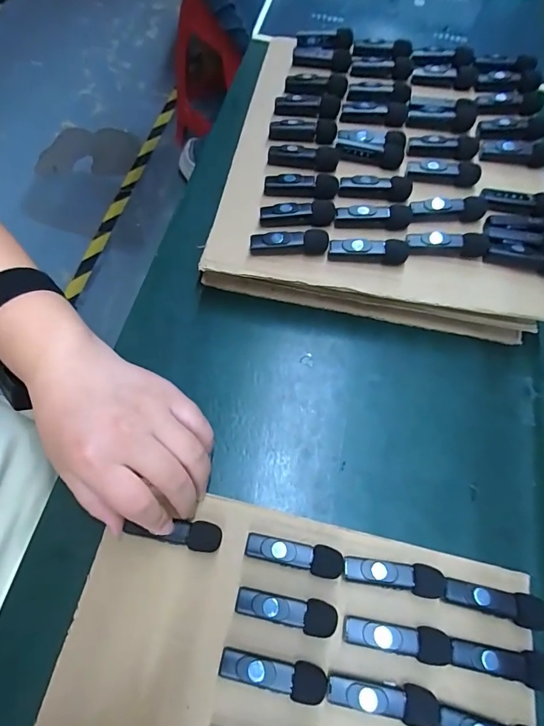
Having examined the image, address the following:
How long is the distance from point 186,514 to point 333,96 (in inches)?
16.39

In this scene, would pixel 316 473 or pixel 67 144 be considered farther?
pixel 67 144

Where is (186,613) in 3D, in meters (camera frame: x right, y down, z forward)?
(-0.057, 0.166, 0.265)

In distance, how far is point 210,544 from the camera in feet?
0.897

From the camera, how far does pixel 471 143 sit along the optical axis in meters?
0.379

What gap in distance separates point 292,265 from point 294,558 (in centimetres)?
22.1

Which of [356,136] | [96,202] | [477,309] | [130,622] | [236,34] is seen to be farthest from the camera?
[96,202]

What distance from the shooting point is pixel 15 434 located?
13.28 inches

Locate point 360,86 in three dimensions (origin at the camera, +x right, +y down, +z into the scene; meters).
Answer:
(0.090, -0.281, 0.407)

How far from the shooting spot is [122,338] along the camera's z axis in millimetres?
357

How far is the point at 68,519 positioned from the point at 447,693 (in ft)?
0.896

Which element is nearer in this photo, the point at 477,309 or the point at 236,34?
the point at 477,309

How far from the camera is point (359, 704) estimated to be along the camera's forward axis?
231 millimetres

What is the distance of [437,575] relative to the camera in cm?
26.6

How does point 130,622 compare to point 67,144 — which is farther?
point 67,144

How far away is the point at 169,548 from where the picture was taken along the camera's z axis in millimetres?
278

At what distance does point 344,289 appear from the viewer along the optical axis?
32.9 cm

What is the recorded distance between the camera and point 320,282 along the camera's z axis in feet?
1.074

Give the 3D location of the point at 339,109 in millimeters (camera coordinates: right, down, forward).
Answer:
(68, -255, 403)

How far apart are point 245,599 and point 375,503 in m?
0.113

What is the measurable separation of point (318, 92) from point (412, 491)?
0.392 m

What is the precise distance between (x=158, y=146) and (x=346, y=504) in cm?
146.7

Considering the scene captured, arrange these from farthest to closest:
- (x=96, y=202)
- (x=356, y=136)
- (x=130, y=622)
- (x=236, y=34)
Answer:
1. (x=96, y=202)
2. (x=236, y=34)
3. (x=356, y=136)
4. (x=130, y=622)
